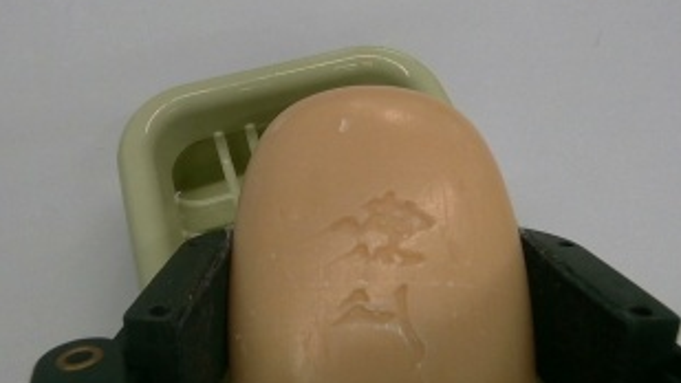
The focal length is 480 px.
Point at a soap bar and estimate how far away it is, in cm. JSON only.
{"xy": [384, 355], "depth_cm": 7.2}
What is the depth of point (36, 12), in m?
0.175
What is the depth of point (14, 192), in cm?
14.5
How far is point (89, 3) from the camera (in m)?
0.177
